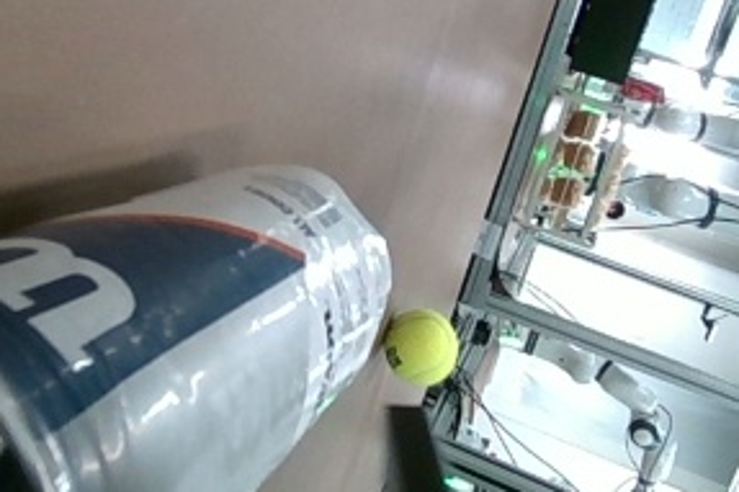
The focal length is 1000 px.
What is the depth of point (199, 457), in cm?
16.7
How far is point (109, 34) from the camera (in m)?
0.238
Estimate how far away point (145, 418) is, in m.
0.153
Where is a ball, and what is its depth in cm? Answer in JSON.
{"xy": [420, 341], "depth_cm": 89.1}
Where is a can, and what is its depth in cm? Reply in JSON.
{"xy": [150, 346], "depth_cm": 16.3}
